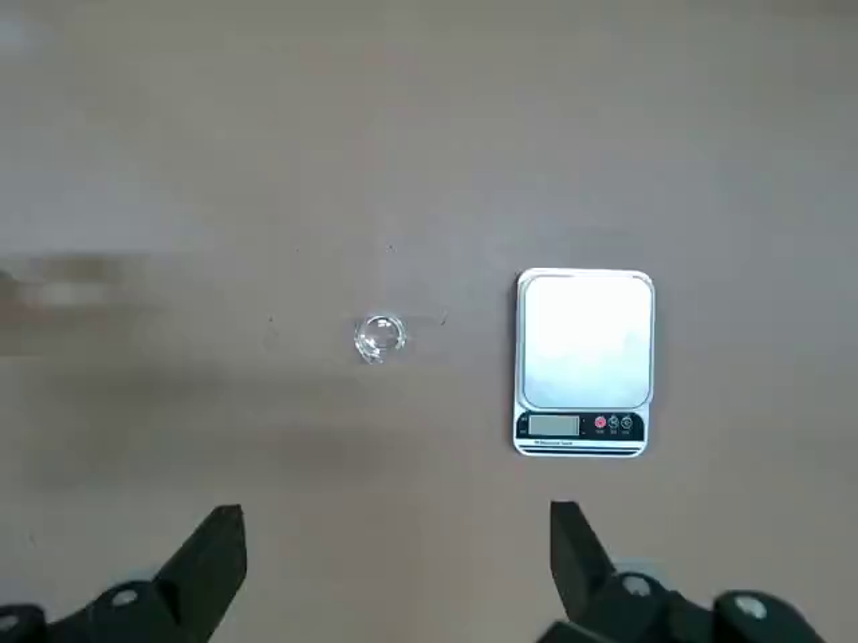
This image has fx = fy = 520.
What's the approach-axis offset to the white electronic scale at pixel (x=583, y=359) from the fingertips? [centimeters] 39.0 cm
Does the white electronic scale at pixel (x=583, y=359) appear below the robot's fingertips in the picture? no
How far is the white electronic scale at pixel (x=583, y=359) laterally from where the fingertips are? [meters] right 0.168 m
